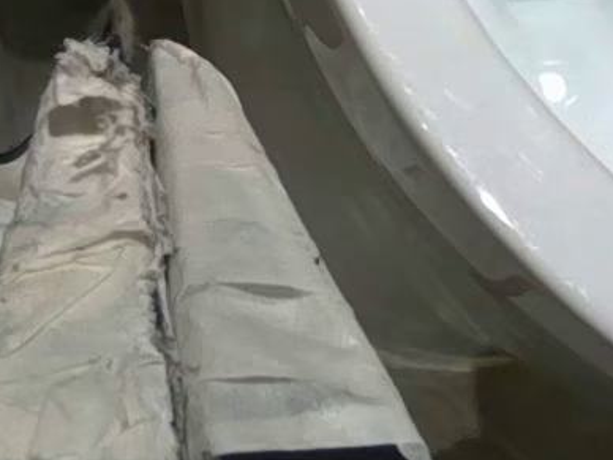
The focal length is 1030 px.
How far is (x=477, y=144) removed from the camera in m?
0.36

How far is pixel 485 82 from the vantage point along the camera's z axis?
370mm

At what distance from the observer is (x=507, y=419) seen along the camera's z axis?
0.73 meters

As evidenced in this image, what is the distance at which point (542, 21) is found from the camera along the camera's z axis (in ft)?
1.94

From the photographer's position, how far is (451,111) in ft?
1.19
